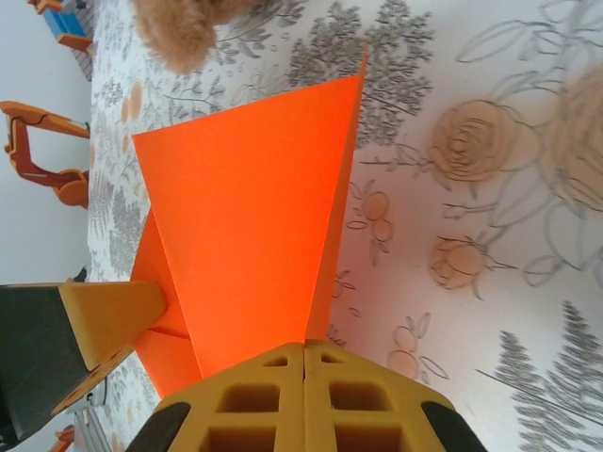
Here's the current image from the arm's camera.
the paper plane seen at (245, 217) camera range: 121 mm.
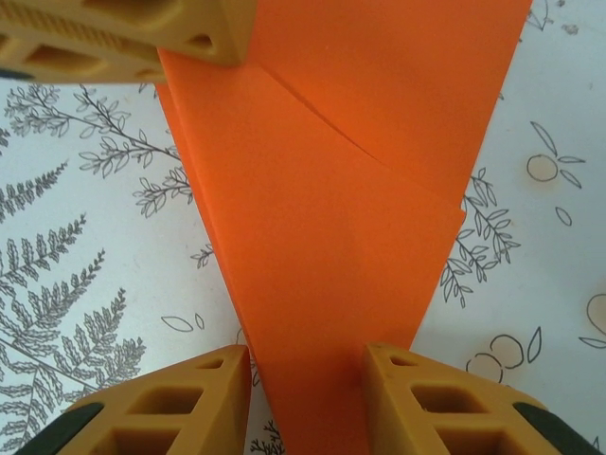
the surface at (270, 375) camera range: 94 mm.
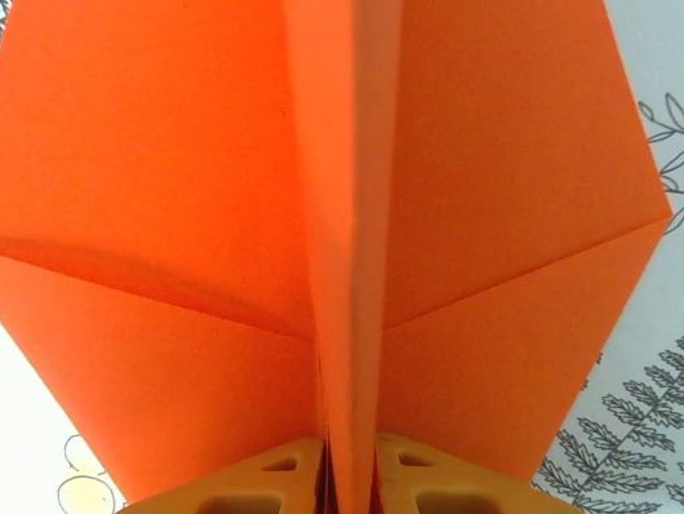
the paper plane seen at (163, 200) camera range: 73 mm.
